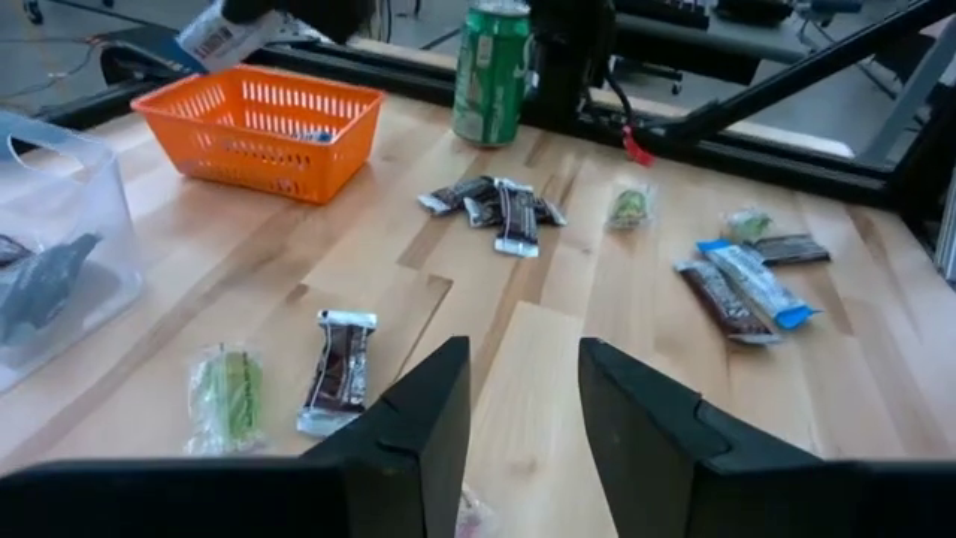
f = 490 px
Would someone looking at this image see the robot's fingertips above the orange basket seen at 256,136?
No.

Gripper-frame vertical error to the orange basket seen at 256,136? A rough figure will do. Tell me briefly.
The gripper should go 31mm up.

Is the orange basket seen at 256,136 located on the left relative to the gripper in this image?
Yes

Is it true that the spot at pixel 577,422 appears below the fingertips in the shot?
Yes.

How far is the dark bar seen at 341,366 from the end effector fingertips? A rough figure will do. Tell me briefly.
I'd put it at 156mm.

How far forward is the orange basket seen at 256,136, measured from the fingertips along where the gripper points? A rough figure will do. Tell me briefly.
244mm more.

